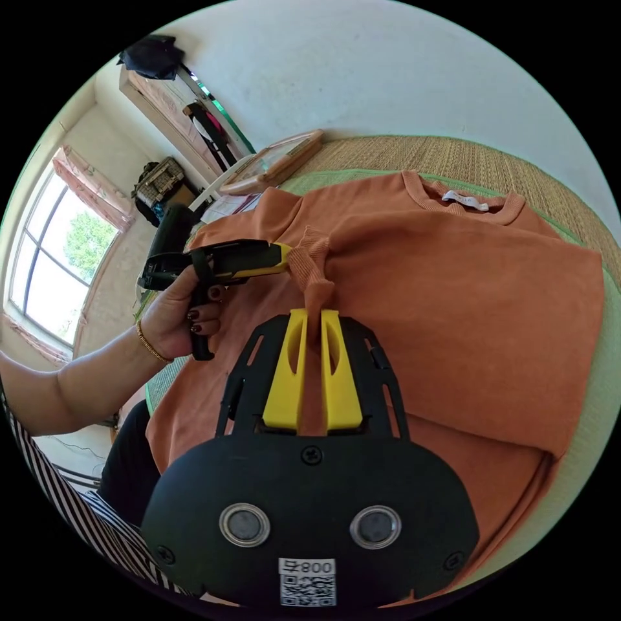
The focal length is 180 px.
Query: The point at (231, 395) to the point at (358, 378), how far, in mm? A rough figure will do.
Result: 54
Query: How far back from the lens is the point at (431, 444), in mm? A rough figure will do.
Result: 115
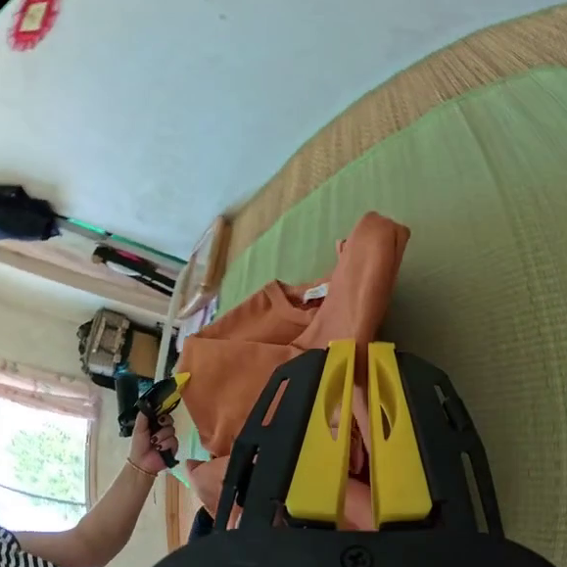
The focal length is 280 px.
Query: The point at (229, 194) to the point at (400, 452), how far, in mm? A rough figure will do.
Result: 1077
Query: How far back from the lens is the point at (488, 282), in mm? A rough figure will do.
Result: 218
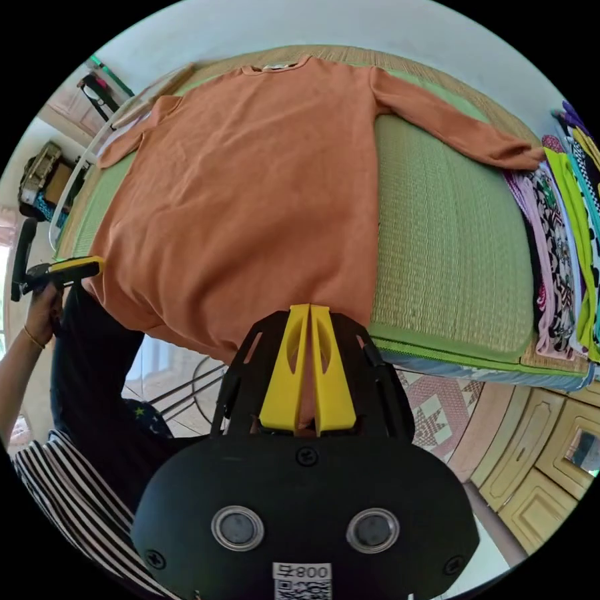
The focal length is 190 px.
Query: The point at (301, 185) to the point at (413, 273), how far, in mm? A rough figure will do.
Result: 176
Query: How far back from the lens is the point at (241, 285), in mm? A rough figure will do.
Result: 210
